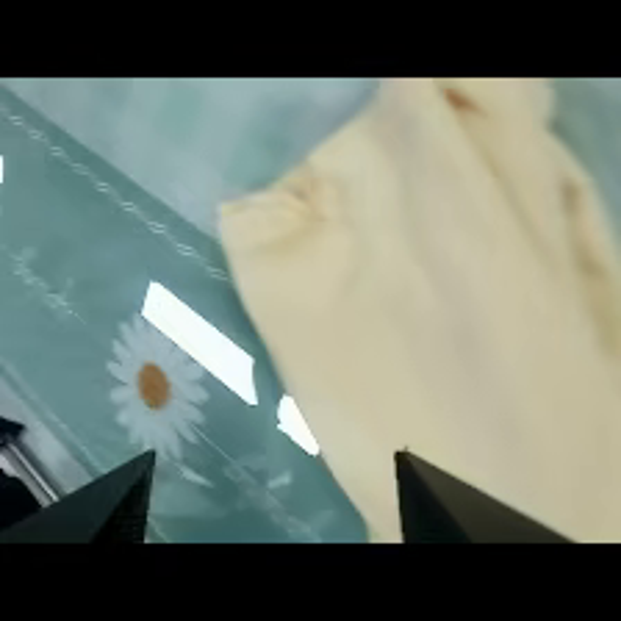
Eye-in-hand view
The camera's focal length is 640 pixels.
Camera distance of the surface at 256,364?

16.6 inches from the camera.

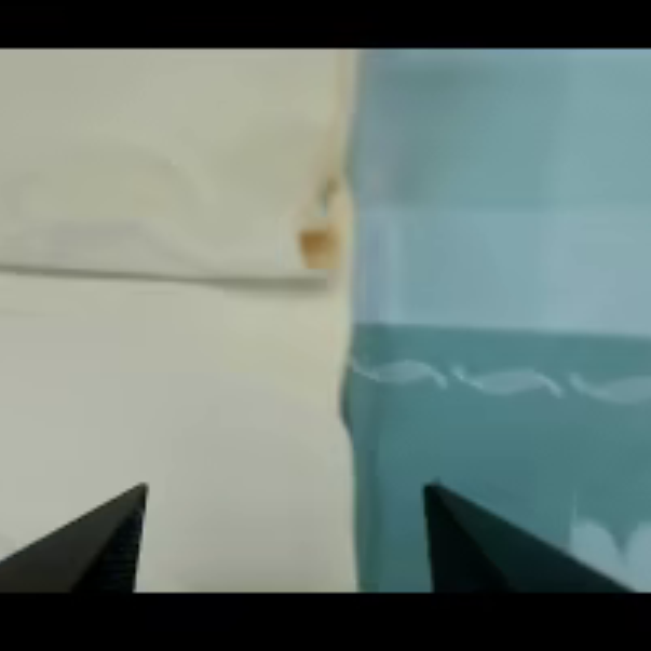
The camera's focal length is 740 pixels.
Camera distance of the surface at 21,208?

11.4 inches from the camera.

